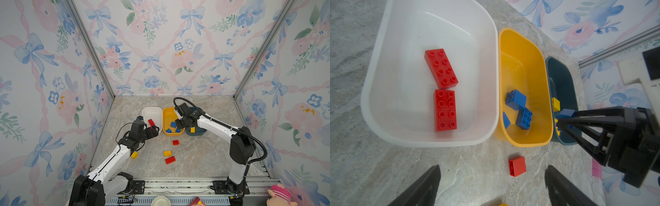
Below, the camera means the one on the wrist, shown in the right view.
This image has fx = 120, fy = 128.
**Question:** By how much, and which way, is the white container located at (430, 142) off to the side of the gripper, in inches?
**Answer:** left by 2.8 in

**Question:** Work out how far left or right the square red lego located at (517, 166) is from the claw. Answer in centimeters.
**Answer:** right by 5.9 cm

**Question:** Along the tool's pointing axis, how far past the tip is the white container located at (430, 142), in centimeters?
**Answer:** around 4.0 cm

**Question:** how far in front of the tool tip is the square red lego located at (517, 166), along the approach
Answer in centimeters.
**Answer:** around 11.4 cm

